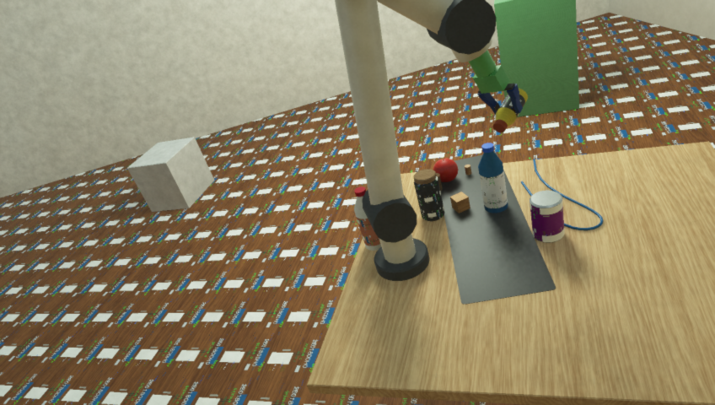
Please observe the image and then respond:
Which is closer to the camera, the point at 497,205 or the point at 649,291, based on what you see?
the point at 649,291

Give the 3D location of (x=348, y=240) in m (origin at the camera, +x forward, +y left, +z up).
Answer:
(2.525, 0.045, -0.190)

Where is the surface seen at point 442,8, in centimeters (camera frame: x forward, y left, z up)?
(96.5, -16.4, 37.7)

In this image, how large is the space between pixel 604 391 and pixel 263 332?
151.3 cm

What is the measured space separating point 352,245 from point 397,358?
1445 mm

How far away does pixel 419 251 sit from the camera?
126.3cm

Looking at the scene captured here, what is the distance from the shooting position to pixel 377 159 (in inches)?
43.21

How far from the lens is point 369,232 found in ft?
4.41

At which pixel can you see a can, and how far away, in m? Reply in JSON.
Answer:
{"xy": [547, 216], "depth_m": 1.169}

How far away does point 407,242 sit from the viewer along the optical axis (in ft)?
4.01

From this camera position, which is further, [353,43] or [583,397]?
[353,43]

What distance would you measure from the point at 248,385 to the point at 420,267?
3.332 ft

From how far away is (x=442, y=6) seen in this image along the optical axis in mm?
964

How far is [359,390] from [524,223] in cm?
61.8

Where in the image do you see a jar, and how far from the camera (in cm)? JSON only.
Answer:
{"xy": [428, 195], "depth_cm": 136.5}

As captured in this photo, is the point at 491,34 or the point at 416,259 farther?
the point at 416,259

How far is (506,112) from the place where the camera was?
1130mm

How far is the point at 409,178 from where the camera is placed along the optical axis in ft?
5.45

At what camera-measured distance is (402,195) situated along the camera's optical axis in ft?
3.85

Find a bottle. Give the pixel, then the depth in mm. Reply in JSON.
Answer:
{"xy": [508, 112], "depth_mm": 1129}
